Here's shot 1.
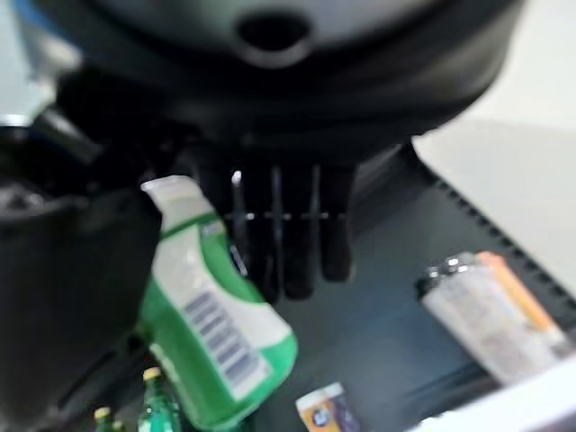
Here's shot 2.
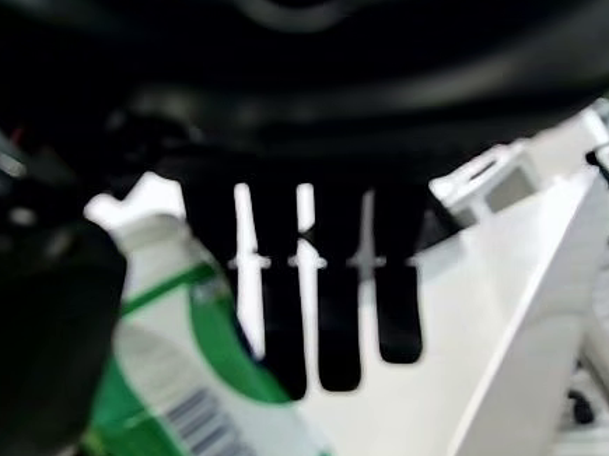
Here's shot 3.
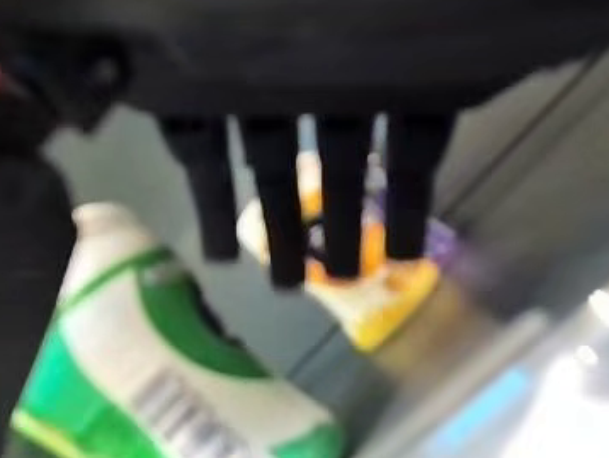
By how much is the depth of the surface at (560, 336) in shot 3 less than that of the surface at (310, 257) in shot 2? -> 13.0 centimetres
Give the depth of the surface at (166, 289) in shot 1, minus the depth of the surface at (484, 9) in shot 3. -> 2.6 centimetres
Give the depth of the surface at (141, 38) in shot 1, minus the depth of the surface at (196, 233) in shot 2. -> -6.1 centimetres
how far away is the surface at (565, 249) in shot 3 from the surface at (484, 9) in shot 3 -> 7.3 centimetres
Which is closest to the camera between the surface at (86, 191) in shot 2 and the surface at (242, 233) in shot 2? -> the surface at (86, 191) in shot 2
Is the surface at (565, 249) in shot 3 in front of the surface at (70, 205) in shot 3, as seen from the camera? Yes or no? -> no
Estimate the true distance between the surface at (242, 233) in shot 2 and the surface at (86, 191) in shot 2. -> 5.0 centimetres
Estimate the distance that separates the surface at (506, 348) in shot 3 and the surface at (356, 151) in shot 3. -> 4.8 centimetres
